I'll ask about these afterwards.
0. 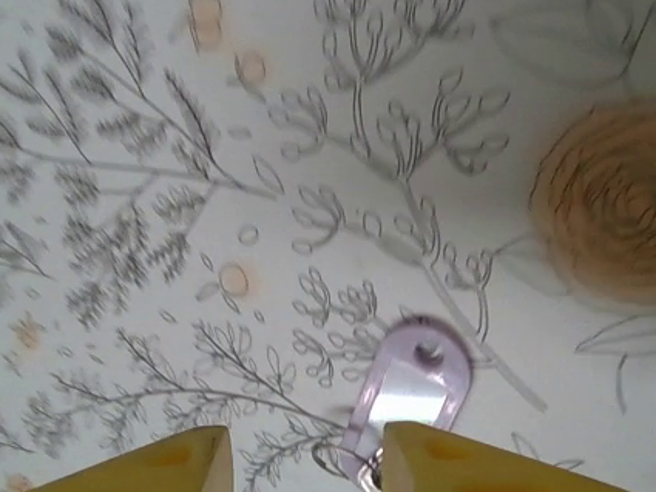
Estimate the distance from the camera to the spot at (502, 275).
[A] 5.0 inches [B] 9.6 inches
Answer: A
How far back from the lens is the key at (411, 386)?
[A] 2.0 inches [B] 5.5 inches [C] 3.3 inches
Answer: B
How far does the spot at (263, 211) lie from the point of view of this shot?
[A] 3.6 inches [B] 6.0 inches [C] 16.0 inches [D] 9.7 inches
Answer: B
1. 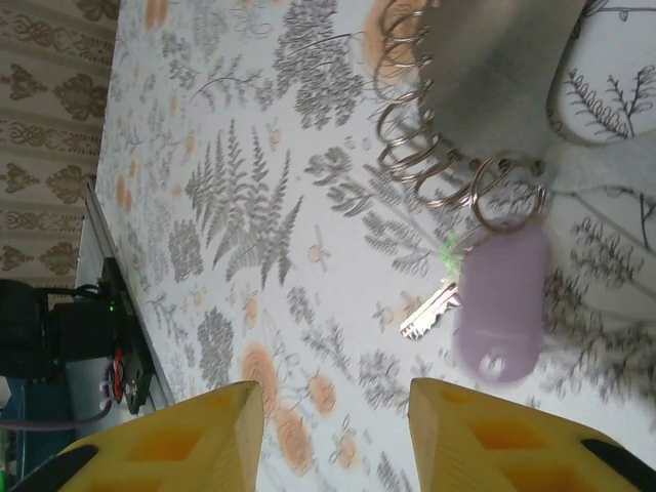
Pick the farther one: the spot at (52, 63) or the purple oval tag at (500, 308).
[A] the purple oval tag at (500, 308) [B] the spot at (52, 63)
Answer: B
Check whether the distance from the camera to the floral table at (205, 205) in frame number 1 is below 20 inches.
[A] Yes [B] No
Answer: A
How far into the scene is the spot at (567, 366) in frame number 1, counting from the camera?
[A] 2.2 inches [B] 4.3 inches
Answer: B
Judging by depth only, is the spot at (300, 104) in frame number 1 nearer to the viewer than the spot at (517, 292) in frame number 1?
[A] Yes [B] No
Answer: B
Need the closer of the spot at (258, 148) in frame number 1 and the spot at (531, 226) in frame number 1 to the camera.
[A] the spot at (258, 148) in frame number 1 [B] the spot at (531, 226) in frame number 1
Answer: B
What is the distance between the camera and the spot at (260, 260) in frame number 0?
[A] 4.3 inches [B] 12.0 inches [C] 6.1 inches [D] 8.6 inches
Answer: C
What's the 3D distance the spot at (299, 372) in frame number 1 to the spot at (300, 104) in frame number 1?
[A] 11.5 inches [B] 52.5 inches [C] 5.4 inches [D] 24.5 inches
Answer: C
